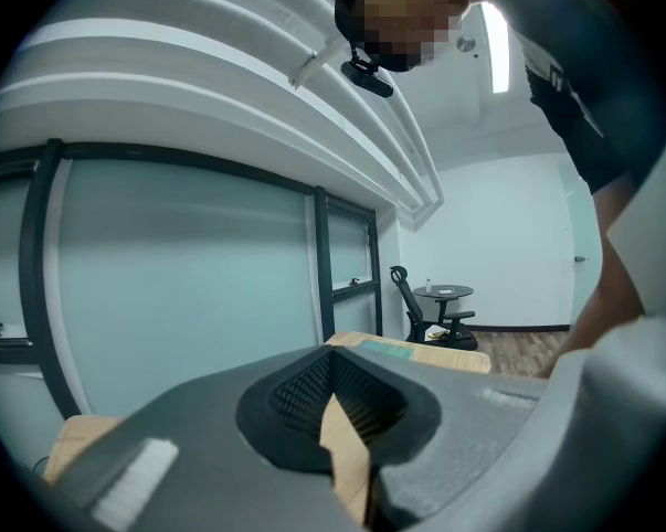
depth of the point at (334, 332)
[a] 1.243 m [b] 0.654 m [c] 0.344 m
Answer:
a
Is the point at (308, 221) nearer than 0.5 m to the camera or not?
[a] Yes [b] No
Answer:
b
Is the point at (427, 233) at a shallower depth than the point at (464, 352)?
[a] Yes [b] No
Answer:
b
Which lies at a shorter distance from the camera: the point at (287, 264) or the point at (256, 346)?
[a] the point at (287, 264) [b] the point at (256, 346)
Answer:
b
How far does the camera sit from the point at (350, 156)?
[a] 3.321 m [b] 1.912 m [c] 1.101 m
Answer:
c
Find the real distance, not the image one, between the point at (427, 233) and the point at (287, 264).
[a] 0.864 m [b] 0.540 m [c] 1.382 m [d] 2.212 m
Answer:
d
what is distance between the point at (334, 332) and the point at (464, 352)
[a] 0.885 m [b] 0.547 m
Answer:
a
